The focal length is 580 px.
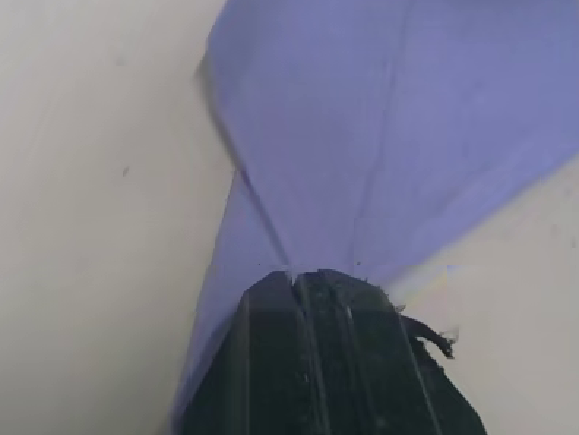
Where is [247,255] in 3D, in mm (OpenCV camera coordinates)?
(-7, 6, 97)

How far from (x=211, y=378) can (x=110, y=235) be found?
0.04 meters

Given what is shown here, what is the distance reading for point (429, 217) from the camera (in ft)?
0.36

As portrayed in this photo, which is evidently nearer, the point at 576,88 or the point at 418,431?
the point at 418,431

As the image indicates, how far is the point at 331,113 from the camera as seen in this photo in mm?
114

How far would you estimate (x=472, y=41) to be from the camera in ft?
0.43

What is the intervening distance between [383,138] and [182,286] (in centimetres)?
4.9

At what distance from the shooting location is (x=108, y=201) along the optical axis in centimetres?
10.2

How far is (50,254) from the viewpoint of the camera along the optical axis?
9.4cm

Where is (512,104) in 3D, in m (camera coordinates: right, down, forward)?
(0.048, -0.024, 0.127)

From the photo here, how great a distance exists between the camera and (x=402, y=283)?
107 mm

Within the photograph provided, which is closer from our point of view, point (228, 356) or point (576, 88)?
point (228, 356)

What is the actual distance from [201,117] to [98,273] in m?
0.04

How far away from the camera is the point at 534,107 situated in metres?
0.13

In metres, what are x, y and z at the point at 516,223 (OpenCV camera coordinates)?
(0.049, 0.001, 0.128)

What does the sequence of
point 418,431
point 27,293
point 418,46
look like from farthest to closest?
point 418,46 → point 27,293 → point 418,431

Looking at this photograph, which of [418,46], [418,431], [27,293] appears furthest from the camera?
[418,46]

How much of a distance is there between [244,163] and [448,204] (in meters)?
0.04

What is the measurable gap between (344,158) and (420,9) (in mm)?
44

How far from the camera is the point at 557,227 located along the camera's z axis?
130mm

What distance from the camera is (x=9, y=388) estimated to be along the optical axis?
8.3 cm

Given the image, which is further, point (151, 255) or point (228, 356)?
point (151, 255)

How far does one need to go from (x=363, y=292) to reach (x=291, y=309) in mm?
11
